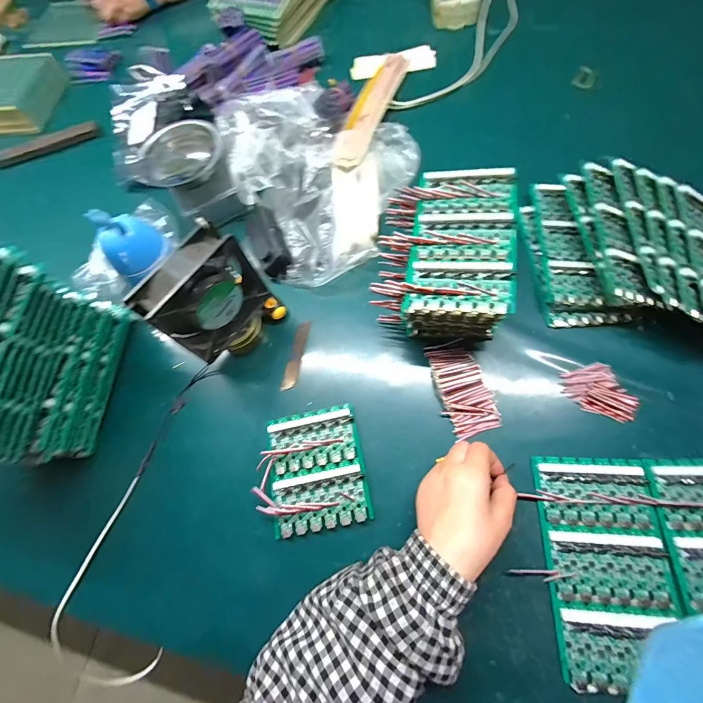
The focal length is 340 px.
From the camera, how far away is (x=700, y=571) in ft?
0.986

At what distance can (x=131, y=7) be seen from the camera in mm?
736

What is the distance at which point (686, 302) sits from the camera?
1.119ft

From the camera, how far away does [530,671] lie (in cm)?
29.8

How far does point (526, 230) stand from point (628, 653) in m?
0.459

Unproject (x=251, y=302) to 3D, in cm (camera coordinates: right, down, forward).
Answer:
(-12.8, -6.2, 43.4)

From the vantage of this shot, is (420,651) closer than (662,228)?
Yes

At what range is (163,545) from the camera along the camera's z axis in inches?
14.83

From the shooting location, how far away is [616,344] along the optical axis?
0.387 meters

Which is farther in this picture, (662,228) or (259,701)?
(662,228)

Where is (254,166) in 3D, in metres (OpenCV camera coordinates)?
(-0.139, -0.264, 0.481)

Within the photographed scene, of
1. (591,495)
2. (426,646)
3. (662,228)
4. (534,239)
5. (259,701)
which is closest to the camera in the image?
(426,646)

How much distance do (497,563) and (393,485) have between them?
121 millimetres

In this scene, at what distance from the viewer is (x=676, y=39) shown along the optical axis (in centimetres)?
82.1

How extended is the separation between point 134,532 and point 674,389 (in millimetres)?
615

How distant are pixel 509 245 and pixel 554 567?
1.042ft

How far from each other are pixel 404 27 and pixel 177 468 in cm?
86.4

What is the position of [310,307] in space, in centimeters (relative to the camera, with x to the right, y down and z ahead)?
(-5.8, -6.2, 47.4)

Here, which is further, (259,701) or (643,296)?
(643,296)

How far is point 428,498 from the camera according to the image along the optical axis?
0.316 m

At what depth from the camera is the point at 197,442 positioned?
1.397 ft

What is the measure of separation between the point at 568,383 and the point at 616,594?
19.8 centimetres

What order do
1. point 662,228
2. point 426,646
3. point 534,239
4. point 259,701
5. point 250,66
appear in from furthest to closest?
point 250,66, point 534,239, point 662,228, point 259,701, point 426,646
